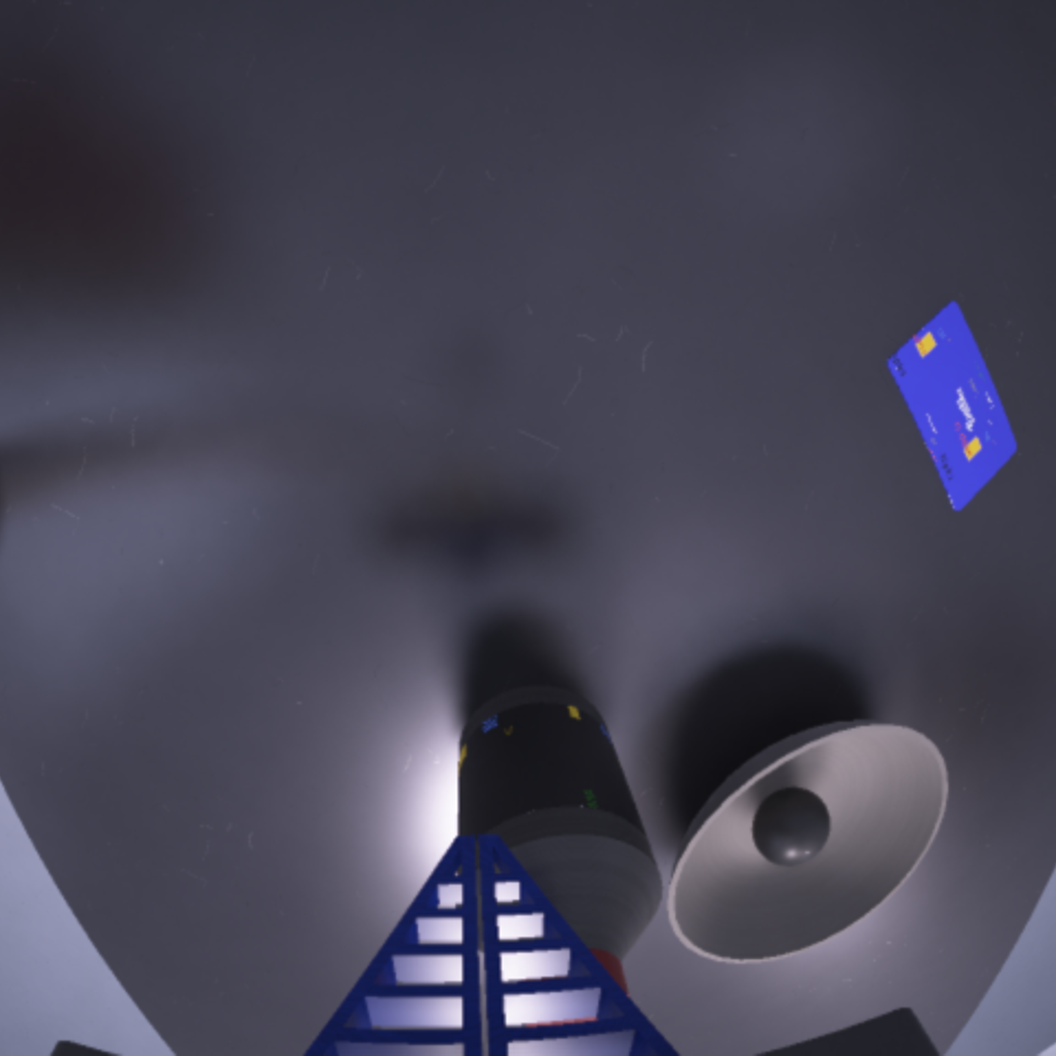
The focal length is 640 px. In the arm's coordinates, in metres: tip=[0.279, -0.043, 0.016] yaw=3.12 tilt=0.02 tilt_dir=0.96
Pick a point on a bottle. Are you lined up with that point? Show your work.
Bottle: at (559, 817)
Where the gripper would land: (472, 658)
Error right in the image ≈ 0.025 m
Error up in the image ≈ -0.014 m
Image right, in the arm's axes = (cos(yaw), sin(yaw)) = (cos(3.12), sin(3.12)) = (-1.000, 0.022)
Image up, in the arm's axes = (-sin(yaw), cos(yaw)) = (-0.022, -1.000)
Move = error right × image right + error up × image up = 0.025 × (-1.000, 0.022) + (-0.014) × (-0.022, -1.000) = (-0.025, 0.015) m
Target = tip + move = (0.279, -0.043) + (-0.025, 0.015) = (0.254, -0.028) m
Distance to move = √((-0.025)² + 0.015²) = 0.029 m
Lined up (within 0.02 m)? 0.029 ≥ 0.02, so no
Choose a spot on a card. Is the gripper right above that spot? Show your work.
Card: at (953, 403)
Where the gripper would land: (472, 658)
Error right in the image ≈ 0.226 m
Error up in the image ≈ 0.106 m
Image right, in the arm's axes = (cos(yaw), sin(yaw)) = (cos(3.12), sin(3.12)) = (-1.000, 0.022)
Image up, in the arm's axes = (-sin(yaw), cos(yaw)) = (-0.022, -1.000)
Move = error right × image right + error up × image up = 0.226 × (-1.000, 0.022) + 0.106 × (-0.022, -1.000) = (-0.228, -0.101) m
Target = tip + move = (0.279, -0.043) + (-0.228, -0.101) = (0.051, -0.144) m
Distance to move = √((-0.228)² + (-0.101)²) = 0.249 m
Lined up (within 0.02 m)? 0.249 ≥ 0.02, so no
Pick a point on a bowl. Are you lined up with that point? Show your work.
Bowl: at (845, 878)
Where the gripper would land: (472, 658)
Error right in the image ≈ 0.201 m
Error up in the image ≈ -0.147 m
Image right, in the arm's axes = (cos(yaw), sin(yaw)) = (cos(3.12), sin(3.12)) = (-1.000, 0.022)
Image up, in the arm's axes = (-sin(yaw), cos(yaw)) = (-0.022, -1.000)
Move = error right × image right + error up × image up = 0.201 × (-1.000, 0.022) + (-0.147) × (-0.022, -1.000) = (-0.198, 0.151) m
Target = tip + move = (0.279, -0.043) + (-0.198, 0.151) = (0.081, 0.108) m
Distance to move = √((-0.198)² + 0.151²) = 0.249 m
Lined up (within 0.02 m)? 0.249 ≥ 0.02, so no
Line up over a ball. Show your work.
Ball: at (790, 826)
Where the gripper would land: (472, 658)
Error right in the image ≈ 0.142 m
Error up in the image ≈ -0.081 m
Image right, in the arm's axes = (cos(yaw), sin(yaw)) = (cos(3.12), sin(3.12)) = (-1.000, 0.022)
Image up, in the arm's axes = (-sin(yaw), cos(yaw)) = (-0.022, -1.000)
Move = error right × image right + error up × image up = 0.142 × (-1.000, 0.022) + (-0.081) × (-0.022, -1.000) = (-0.140, 0.084) m
Target = tip + move = (0.279, -0.043) + (-0.140, 0.084) = (0.139, 0.041) m
Distance to move = √((-0.140)² + 0.084²) = 0.163 m
Lined up before the move (within 0.02 m)? 0.163 ≥ 0.02, so no
